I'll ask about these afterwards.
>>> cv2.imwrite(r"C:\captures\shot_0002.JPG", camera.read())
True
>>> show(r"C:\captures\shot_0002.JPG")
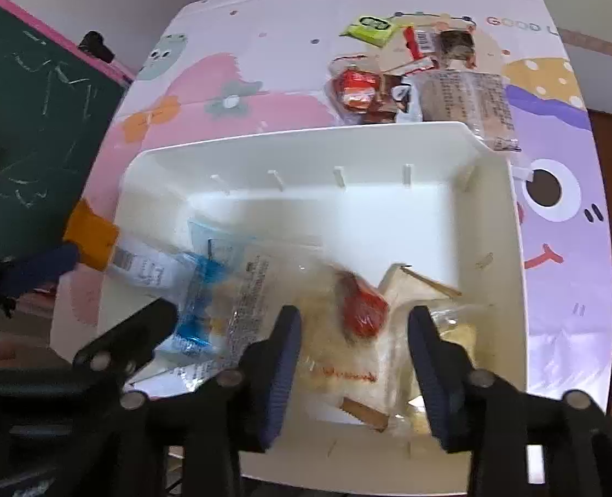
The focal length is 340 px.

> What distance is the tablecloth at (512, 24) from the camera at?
About 31.5cm
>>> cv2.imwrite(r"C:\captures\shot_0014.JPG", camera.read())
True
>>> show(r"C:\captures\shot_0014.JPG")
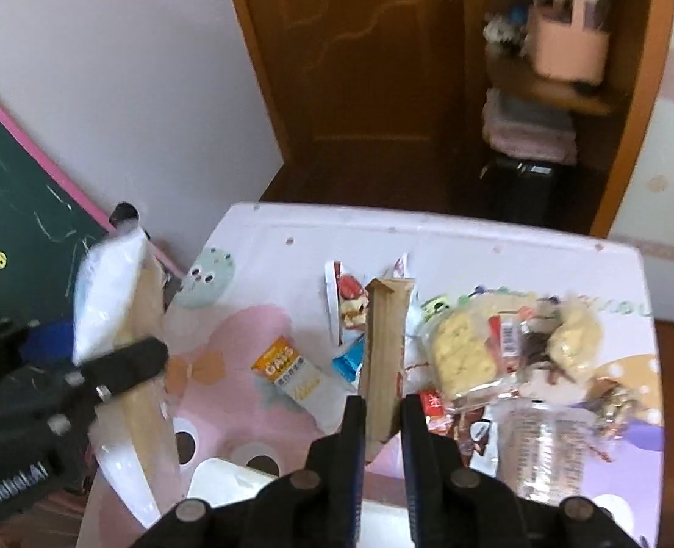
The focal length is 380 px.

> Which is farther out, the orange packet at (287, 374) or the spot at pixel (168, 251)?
The spot at pixel (168, 251)
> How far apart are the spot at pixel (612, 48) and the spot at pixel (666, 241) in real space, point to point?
About 54.2cm
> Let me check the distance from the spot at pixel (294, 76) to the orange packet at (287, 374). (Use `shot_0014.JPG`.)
About 140.6cm
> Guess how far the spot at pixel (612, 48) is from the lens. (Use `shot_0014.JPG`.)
About 54.9cm
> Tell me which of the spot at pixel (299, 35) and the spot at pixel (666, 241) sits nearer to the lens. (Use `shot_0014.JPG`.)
The spot at pixel (666, 241)
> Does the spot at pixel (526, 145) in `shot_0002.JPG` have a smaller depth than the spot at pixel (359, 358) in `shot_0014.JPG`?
Yes
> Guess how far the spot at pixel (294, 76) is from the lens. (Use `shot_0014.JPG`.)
About 142.3cm
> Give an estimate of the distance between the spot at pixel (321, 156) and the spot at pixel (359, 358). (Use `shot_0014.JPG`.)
About 148.9cm
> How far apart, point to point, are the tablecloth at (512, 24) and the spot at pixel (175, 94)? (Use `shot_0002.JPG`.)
About 48.7cm
